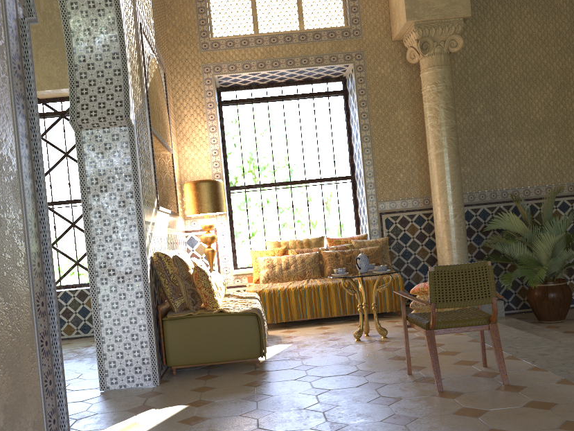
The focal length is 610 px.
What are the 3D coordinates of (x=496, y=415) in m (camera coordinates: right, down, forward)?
(1.72, 1.64, 5.01)

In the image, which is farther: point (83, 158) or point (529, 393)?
point (83, 158)

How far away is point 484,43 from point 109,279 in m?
9.25

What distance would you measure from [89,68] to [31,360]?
4.73m

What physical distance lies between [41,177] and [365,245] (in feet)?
28.7

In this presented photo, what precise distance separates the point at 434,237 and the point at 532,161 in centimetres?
253

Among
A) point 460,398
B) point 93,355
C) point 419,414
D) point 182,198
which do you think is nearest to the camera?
point 419,414

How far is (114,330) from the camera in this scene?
715cm

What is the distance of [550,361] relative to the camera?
672 centimetres

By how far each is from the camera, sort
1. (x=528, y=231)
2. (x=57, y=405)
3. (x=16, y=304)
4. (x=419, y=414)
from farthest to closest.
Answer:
(x=528, y=231) → (x=419, y=414) → (x=57, y=405) → (x=16, y=304)

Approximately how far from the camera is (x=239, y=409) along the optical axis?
5.85 meters

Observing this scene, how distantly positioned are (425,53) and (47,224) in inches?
372

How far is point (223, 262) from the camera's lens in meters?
12.2

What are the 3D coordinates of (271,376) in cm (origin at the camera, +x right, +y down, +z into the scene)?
(-18, 190, 714)

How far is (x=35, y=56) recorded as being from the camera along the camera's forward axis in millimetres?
12181

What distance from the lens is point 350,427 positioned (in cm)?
499

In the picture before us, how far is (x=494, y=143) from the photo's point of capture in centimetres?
1264

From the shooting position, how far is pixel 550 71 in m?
12.8

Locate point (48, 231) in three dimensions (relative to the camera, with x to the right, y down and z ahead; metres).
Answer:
(-1.48, 0.10, 3.76)

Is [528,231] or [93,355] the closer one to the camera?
[93,355]

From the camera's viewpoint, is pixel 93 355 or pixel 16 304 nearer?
pixel 16 304

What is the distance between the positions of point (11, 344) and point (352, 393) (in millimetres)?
3784

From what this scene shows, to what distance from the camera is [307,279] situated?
1145 cm
